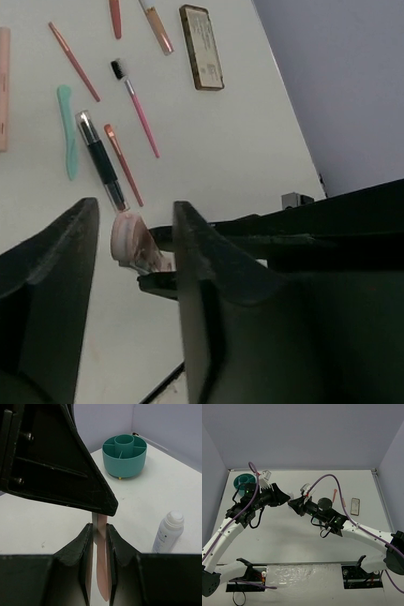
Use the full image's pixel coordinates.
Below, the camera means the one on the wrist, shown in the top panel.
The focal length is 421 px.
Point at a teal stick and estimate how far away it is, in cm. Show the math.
Location: (69, 130)
Opposite edges: (63, 84), (75, 178)
Apparent span = sqrt((75 - 63)**2 + (178 - 84)**2) = 95 px
Physical span ~ 10.4 cm
Distance = focal length * physical span / apparent span = 421 * 10.4 / 95 = 46.1 cm
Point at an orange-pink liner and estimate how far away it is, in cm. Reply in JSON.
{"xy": [124, 163], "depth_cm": 49.3}
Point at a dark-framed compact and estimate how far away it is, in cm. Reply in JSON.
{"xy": [201, 47], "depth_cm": 61.4}
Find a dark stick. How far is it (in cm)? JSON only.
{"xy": [99, 159], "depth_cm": 46.6}
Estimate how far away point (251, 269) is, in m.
0.08
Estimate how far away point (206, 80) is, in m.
0.61
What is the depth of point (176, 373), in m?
0.49
